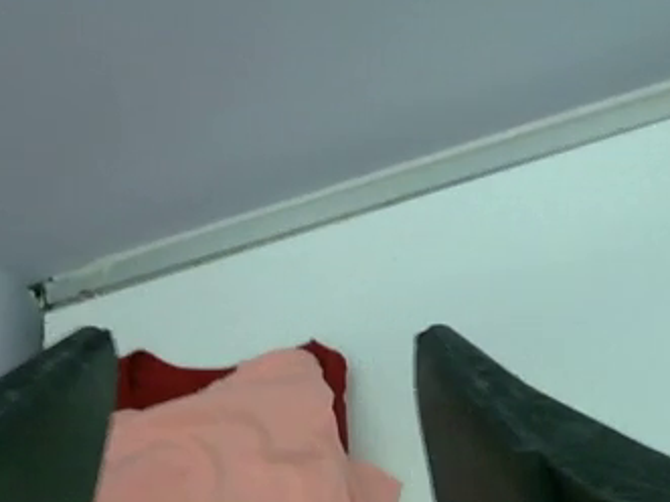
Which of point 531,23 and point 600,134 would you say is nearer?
point 531,23

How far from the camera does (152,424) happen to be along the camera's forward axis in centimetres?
52.1

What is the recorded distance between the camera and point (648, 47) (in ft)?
2.062

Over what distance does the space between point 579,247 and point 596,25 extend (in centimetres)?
16.7

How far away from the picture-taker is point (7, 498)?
0.322ft

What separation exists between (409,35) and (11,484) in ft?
1.665

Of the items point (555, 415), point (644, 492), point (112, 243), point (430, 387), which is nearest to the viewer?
point (644, 492)

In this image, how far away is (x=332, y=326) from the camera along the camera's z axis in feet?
1.936

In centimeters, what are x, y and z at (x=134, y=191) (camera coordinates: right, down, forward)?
(-16.3, -4.8, 63.5)

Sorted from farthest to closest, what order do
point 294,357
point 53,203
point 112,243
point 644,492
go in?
point 112,243
point 53,203
point 294,357
point 644,492

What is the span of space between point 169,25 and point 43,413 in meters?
0.437

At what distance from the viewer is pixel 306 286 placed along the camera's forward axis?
61.2 cm

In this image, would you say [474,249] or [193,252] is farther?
[193,252]

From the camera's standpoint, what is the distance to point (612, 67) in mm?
639

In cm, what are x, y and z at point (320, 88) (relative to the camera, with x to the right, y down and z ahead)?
(-1.1, -12.1, 58.8)

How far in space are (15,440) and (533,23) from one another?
548mm

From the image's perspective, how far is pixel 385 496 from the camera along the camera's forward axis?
20.02 inches

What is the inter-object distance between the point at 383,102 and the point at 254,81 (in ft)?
0.352

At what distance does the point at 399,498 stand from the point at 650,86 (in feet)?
1.263

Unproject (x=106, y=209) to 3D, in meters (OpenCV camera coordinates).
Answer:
(-0.189, -0.034, 0.643)

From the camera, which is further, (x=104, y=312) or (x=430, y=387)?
(x=104, y=312)

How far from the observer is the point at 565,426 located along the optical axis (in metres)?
0.095

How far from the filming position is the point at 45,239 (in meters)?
0.655
